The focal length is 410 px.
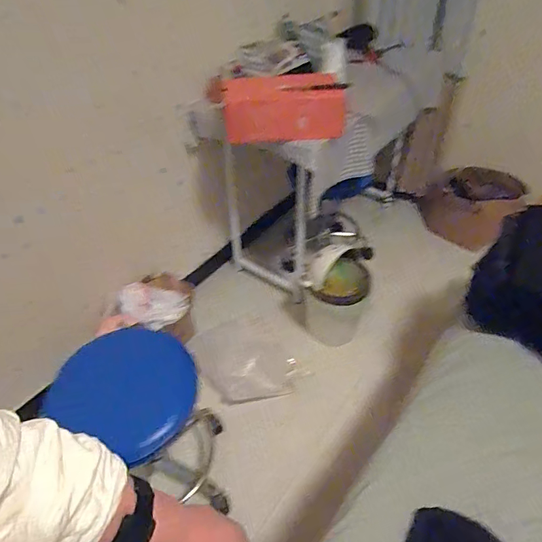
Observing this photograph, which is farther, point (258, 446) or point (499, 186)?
point (499, 186)

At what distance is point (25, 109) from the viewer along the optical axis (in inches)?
41.12

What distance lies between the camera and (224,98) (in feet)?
4.06

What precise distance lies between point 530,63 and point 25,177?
2.08m

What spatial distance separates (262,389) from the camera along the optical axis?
4.765ft

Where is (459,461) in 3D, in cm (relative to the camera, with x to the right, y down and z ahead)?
(34.3, 34.7, 75.3)

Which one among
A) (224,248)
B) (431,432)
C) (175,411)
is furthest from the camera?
(224,248)

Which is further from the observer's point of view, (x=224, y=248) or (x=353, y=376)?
(x=224, y=248)

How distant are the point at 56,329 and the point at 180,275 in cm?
54.4

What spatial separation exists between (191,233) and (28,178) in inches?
26.99

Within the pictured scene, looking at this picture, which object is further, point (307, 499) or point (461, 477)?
point (307, 499)

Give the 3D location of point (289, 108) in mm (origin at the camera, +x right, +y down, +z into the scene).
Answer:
(56, -485, 1239)

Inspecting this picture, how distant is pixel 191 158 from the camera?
1.44m

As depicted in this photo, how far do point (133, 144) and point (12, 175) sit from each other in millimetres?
364

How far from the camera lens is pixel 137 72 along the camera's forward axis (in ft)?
3.60

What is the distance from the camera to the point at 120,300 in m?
1.37

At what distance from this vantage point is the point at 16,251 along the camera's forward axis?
113.9 cm

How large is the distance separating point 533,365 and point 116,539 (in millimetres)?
896

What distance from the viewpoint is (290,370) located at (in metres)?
1.50

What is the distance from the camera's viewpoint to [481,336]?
3.188ft

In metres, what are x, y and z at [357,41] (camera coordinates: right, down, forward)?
(0.385, -1.019, 1.836)

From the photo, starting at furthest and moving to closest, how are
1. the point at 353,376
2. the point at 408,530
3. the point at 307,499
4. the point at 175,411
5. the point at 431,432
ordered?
the point at 353,376, the point at 307,499, the point at 175,411, the point at 431,432, the point at 408,530

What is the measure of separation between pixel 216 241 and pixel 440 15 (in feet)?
4.45
